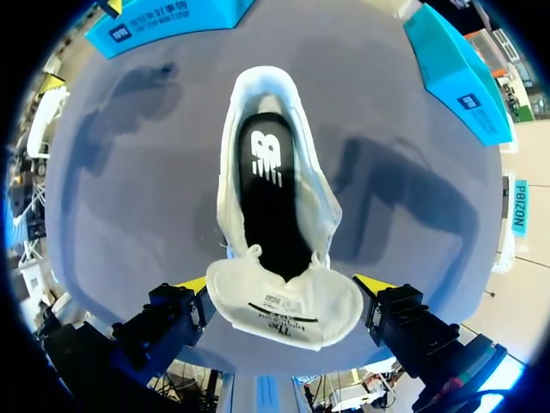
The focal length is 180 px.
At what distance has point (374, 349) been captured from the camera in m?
0.271

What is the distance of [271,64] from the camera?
20.3 cm

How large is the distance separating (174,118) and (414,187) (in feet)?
1.270

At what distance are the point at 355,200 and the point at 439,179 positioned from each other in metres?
0.211

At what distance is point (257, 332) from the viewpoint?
2.42 inches

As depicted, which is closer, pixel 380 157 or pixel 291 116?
pixel 291 116

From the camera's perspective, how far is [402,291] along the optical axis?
0.229ft

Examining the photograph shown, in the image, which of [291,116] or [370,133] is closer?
[291,116]

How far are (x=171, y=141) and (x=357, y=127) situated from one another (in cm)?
26.3

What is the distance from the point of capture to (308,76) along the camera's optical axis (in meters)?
0.212

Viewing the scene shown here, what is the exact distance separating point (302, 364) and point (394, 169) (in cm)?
37.8

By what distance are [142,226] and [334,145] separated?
0.296 meters

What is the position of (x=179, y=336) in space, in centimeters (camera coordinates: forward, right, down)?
(5.1, -4.4, 5.2)

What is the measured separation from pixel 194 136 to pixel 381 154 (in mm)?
265

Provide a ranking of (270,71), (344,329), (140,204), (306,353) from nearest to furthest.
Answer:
(344,329) → (270,71) → (140,204) → (306,353)

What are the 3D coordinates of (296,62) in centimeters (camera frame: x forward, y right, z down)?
(20.7, 1.5, -22.8)

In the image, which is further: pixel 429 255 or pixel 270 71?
pixel 429 255

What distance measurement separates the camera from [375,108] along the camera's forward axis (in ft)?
0.750

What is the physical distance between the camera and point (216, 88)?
0.648 feet

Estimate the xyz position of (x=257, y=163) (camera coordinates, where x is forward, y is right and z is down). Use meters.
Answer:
(0.174, -0.030, -0.048)

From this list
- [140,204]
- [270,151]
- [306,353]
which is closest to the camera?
[270,151]

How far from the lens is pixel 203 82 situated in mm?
193

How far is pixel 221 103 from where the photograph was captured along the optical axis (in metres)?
0.201
